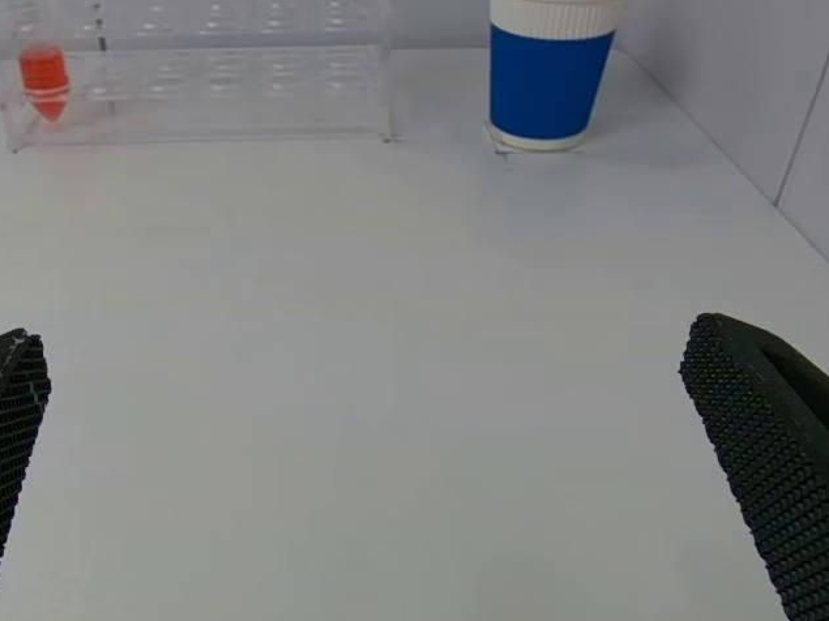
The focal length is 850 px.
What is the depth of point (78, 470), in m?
0.306
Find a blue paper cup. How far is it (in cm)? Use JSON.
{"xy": [551, 29], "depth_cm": 45.2}
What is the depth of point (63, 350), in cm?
36.3
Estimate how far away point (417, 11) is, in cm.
65.8
